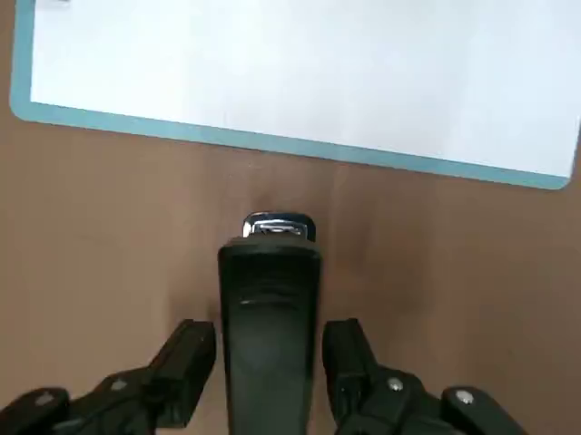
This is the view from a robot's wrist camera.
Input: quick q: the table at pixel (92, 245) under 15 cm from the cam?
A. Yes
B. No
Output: B
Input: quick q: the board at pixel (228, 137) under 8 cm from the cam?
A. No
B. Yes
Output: A
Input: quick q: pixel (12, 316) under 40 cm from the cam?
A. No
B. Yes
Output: B
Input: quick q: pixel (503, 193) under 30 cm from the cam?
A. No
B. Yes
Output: B
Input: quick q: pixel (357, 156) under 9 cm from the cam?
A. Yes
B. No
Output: B
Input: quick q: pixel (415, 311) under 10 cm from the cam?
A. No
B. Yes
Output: A
